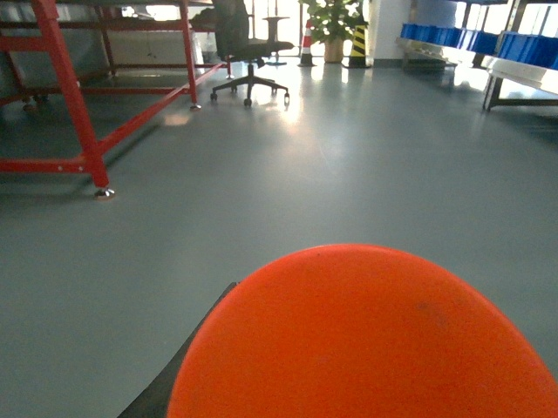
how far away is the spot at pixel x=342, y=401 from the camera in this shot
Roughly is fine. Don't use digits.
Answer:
eighty-six millimetres
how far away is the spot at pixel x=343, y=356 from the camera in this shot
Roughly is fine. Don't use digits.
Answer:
ninety-two millimetres
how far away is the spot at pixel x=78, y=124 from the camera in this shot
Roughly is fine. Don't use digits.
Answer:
one thousand two hundred sixty-nine millimetres
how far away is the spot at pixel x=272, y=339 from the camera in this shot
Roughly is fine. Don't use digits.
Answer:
ninety-four millimetres
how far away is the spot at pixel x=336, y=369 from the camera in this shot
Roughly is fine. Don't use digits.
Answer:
ninety millimetres
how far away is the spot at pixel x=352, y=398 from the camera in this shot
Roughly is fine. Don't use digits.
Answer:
eighty-seven millimetres
